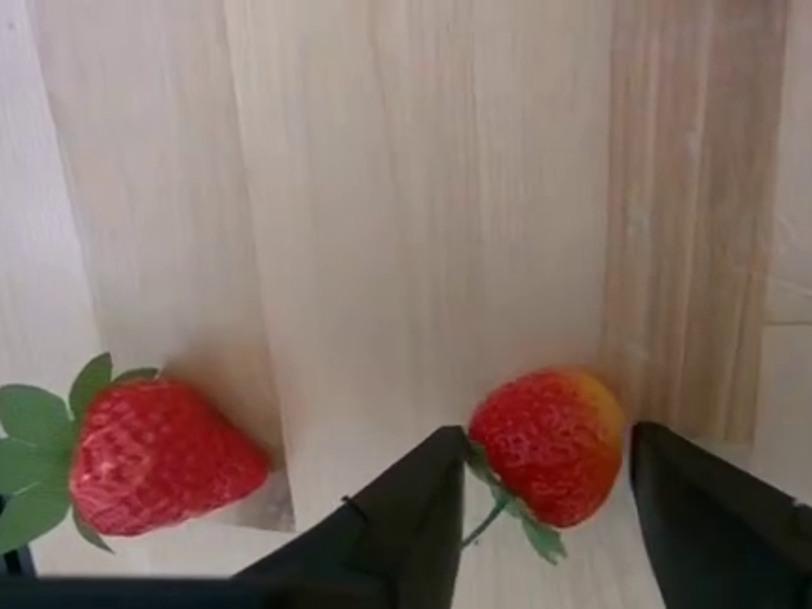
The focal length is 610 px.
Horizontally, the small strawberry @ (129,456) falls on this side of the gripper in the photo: left
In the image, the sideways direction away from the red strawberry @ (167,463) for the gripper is right.
